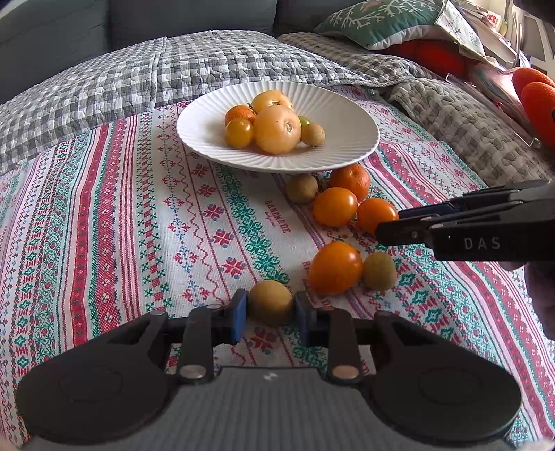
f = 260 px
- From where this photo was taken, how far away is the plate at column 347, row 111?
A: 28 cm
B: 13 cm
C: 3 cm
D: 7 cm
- A
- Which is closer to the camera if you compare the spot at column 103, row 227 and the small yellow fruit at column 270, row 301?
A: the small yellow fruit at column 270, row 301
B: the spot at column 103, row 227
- A
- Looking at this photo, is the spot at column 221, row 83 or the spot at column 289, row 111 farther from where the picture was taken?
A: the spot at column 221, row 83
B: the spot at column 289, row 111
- A
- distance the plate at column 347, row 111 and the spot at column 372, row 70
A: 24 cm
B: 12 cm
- A
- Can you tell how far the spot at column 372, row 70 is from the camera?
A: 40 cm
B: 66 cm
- A
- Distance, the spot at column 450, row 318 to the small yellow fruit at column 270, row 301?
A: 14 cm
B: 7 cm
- A
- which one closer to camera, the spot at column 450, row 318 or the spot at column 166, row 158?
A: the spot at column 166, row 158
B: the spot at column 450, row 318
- B
